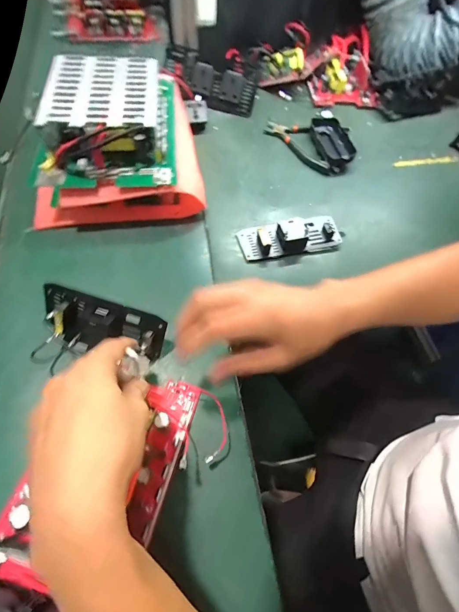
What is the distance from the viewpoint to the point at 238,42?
0.66m

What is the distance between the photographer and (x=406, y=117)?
0.60m

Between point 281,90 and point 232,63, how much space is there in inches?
4.21

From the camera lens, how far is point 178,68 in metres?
0.56

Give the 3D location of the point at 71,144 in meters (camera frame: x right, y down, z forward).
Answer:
(-0.198, -0.203, 0.387)

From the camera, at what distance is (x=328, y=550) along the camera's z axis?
0.48 m

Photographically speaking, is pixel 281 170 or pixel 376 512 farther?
pixel 281 170

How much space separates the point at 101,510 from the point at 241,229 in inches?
14.83

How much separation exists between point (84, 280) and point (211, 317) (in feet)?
0.78

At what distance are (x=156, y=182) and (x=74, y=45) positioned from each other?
562mm

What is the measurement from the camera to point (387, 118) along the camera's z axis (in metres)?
0.60

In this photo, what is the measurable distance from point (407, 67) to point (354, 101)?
97mm

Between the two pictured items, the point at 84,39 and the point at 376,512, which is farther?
the point at 84,39

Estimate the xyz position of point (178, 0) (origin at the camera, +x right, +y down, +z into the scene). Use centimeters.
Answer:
(-8.3, -50.1, 50.7)

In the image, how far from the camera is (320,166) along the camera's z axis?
0.52 m

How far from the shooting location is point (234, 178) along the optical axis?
497 millimetres

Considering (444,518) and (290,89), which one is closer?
(444,518)

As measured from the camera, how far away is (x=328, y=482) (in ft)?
1.72

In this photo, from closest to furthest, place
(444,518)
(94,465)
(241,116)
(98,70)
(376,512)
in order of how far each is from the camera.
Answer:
(94,465) → (444,518) → (376,512) → (98,70) → (241,116)

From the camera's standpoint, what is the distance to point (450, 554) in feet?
0.92

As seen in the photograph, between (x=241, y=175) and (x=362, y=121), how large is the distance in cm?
28.1

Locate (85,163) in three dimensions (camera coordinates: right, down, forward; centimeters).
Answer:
(-18.6, -18.4, 39.8)

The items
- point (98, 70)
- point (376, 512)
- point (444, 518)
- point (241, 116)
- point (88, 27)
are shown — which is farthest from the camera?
point (88, 27)
